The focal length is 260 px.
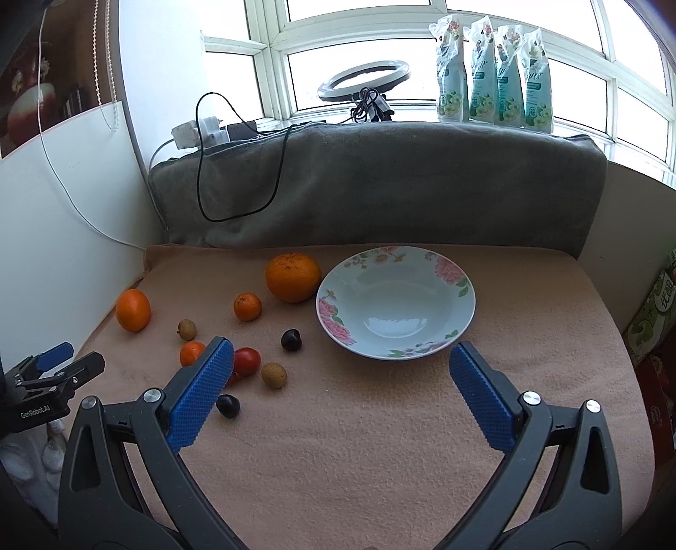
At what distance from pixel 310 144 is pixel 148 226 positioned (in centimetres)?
41.6

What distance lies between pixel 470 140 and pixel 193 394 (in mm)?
354

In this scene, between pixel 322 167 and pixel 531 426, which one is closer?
pixel 531 426

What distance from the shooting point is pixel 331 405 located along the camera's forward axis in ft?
0.71

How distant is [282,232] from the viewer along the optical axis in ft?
1.30

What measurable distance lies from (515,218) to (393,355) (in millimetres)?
271

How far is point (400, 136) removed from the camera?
289 mm

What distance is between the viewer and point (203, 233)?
1.561 feet

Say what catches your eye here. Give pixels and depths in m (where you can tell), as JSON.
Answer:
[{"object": "black cable", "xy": [203, 170]}, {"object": "grey padded ledge", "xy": [380, 186], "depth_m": 0.329}, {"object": "ring light", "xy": [363, 81]}, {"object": "empty floral bowl", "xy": [461, 313], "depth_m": 0.251}]

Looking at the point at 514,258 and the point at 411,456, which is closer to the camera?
the point at 411,456

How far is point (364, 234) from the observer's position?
0.38 meters

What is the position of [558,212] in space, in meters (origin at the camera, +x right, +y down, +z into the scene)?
(0.326, -0.081, 0.279)

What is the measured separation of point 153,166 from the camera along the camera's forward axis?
1.394 ft

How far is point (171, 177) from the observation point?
406 millimetres

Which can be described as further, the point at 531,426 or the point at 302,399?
the point at 302,399

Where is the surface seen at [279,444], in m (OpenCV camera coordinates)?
(-0.053, 0.157, 0.186)

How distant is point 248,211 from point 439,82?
0.44m

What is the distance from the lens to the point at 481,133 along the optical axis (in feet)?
0.86
